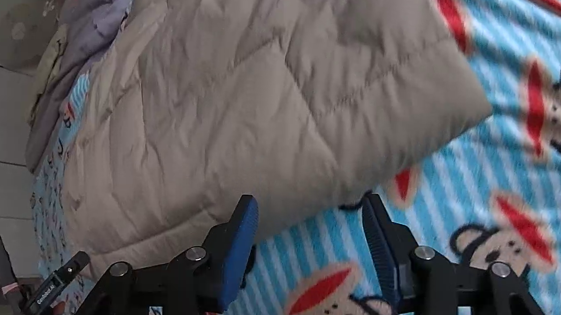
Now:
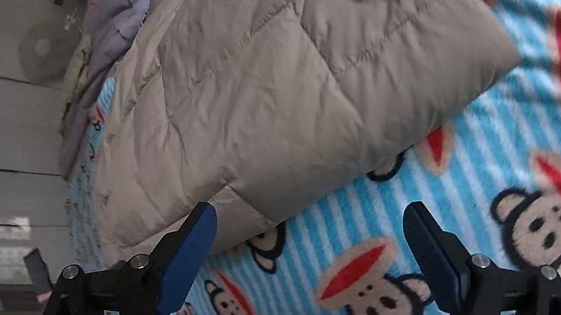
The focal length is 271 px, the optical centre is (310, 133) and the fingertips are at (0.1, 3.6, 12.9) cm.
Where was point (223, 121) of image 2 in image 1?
[204, 149]
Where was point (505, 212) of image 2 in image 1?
[463, 245]
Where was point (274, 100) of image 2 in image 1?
[255, 136]
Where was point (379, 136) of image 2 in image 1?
[351, 177]
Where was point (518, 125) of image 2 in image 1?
[482, 167]
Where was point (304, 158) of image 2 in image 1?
[280, 192]
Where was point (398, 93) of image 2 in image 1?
[373, 141]
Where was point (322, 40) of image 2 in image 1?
[305, 80]
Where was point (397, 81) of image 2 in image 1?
[373, 129]
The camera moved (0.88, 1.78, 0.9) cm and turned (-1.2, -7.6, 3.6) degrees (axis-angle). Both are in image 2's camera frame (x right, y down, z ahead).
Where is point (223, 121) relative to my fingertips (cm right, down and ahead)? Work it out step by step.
Same point in image 1: (204, 149)
Lens distortion: small
Without the rotation = (204, 149) rotated by (1.2, 7.6, -3.6) degrees = (245, 148)
Parallax in y = 148 − 121 = 27 px
Pixels from centre = 148 − 133 = 15 px
Depth = (focal length × move down − pixels from centre × move ahead) ÷ parallax = (271 × 1.78 − 15 × 0.9) ÷ 27 = (482.38 − 13.5) ÷ 27 = 468.88 ÷ 27 = 17.4 cm
Right of the camera ≈ -5.8 cm
Down from the camera ≈ -0.8 cm
Offset = (right, down, depth) − fingertips = (-5.8, -0.8, 17.4) − (0.1, 3.6, 12.9) = (-5.9, -4.4, 4.5) cm
Between the fingers? no
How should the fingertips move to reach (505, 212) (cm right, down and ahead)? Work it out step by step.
Same point in image 1: (463, 245)
Lens distortion: too large to triangulate
Depth ≈ 12.5 cm
Right of the camera ≈ 11.7 cm
Down from the camera ≈ 4.8 cm
Offset = (right, down, depth) − fingertips = (11.7, 4.8, 12.5) − (0.1, 3.6, 12.9) = (11.6, 1.2, -0.4) cm
Between the fingers? no
